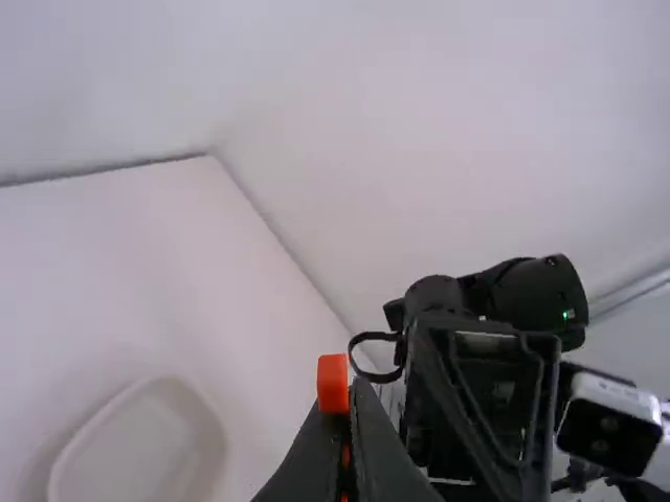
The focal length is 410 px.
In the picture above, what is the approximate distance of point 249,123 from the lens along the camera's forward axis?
92.8 cm

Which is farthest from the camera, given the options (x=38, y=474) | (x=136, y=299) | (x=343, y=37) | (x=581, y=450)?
(x=343, y=37)

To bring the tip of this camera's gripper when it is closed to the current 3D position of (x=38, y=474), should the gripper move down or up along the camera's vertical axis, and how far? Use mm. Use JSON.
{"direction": "down", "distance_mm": 154}

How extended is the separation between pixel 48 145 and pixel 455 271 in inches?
30.93

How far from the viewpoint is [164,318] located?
560 mm

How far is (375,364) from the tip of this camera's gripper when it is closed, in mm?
969

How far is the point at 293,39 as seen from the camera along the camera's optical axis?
0.747 meters

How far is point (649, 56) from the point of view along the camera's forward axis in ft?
2.490

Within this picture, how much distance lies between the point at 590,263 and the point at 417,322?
0.857 meters

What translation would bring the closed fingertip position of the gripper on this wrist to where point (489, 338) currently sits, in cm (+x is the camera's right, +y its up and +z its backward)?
(6.7, -0.4, -9.5)

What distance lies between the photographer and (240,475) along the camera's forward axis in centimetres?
51.6

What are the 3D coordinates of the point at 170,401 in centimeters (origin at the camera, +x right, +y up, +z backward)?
(-20.5, -17.2, -47.8)

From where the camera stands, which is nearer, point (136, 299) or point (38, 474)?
point (38, 474)

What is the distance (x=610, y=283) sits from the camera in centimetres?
89.5

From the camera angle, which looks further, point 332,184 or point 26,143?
point 332,184

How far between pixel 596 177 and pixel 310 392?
0.720 meters

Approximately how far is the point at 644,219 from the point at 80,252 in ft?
3.339

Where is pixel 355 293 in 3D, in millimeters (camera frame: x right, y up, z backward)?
(28, -94, -1004)

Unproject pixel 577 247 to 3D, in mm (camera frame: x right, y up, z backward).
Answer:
(509, 17, -885)

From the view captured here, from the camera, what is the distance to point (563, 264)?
28.2 centimetres

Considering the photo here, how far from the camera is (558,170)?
0.847 metres

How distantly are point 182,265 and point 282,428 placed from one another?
0.301m

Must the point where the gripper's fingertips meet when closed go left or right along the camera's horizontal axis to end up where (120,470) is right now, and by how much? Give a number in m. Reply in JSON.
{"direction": "left", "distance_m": 0.222}

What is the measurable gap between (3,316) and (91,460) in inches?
6.45

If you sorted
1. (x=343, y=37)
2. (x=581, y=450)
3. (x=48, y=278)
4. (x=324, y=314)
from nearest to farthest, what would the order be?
(x=581, y=450), (x=48, y=278), (x=343, y=37), (x=324, y=314)

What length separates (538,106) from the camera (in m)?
0.819

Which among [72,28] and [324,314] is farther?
[324,314]
